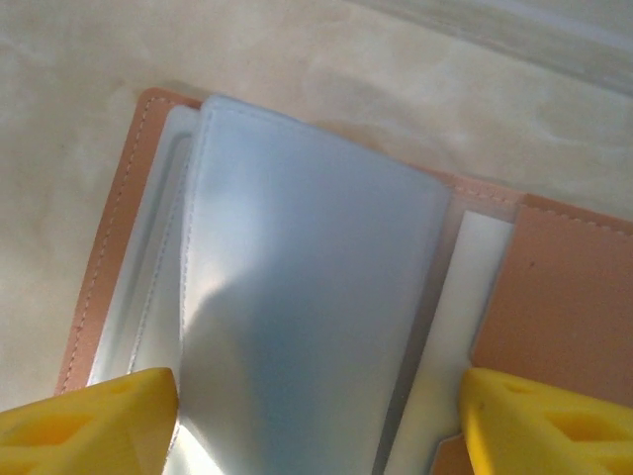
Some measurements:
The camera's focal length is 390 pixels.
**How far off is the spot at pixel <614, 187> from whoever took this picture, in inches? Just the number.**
3.7

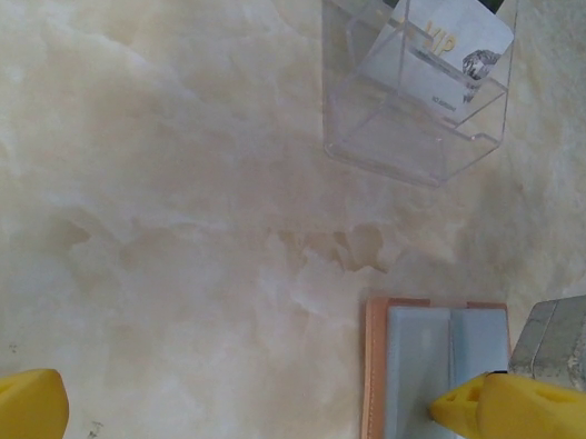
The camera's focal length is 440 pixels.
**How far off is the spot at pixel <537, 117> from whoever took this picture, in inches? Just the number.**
17.3

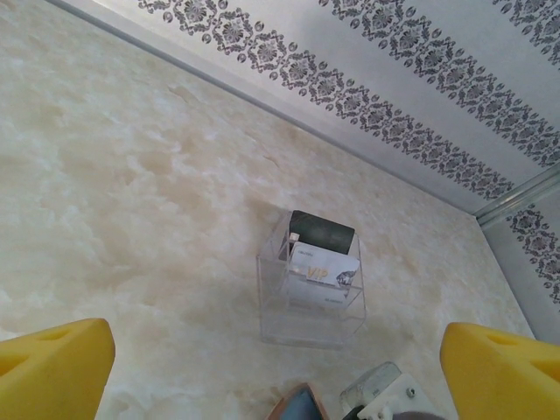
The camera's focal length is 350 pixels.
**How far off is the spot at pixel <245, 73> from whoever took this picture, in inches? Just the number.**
22.1

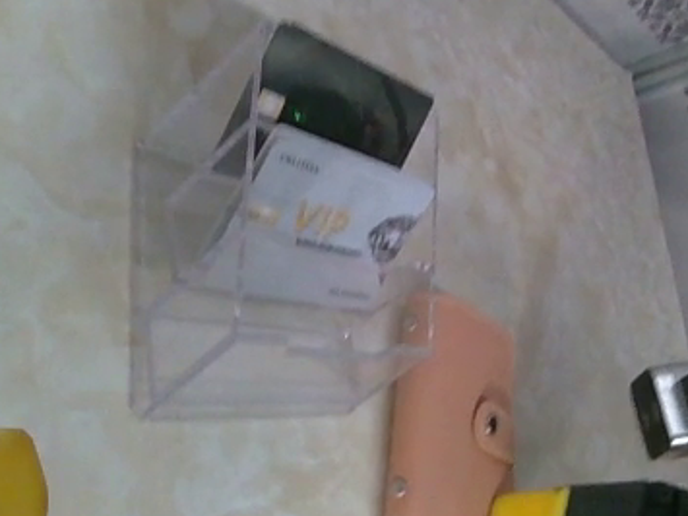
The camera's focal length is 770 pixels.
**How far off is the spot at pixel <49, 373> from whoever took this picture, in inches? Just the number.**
9.2

